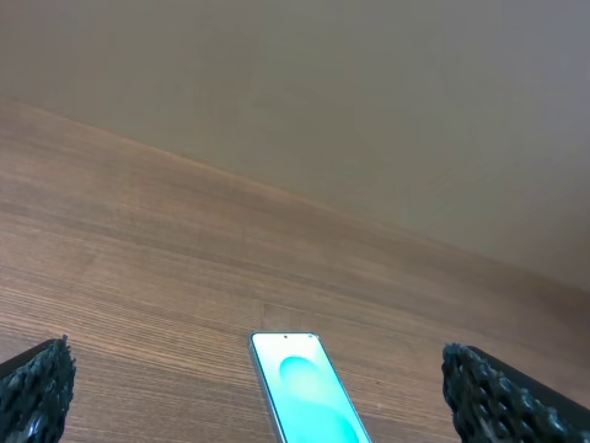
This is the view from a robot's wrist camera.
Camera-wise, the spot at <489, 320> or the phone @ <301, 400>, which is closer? the phone @ <301, 400>
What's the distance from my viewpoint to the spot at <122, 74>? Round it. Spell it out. fifty-two centimetres
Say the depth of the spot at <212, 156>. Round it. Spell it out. fifty-nine centimetres
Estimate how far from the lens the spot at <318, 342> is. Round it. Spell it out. thirty-six centimetres
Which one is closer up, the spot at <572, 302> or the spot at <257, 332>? the spot at <257, 332>
